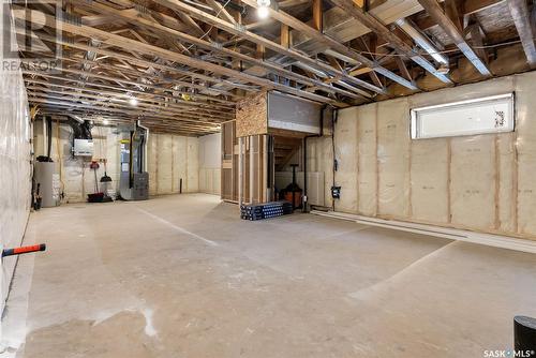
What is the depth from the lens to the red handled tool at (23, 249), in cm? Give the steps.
Edges: (1, 253), (46, 246)
True size parallel to the image plane: about 21.6 cm
Apparent size = sqrt((46 - 1)^2 + (253 - 246)^2) = 46 px
Focal length: about 260 px
Depth = focal length * true size / apparent size = 260 * 21.6 / 46 = 122.1 cm
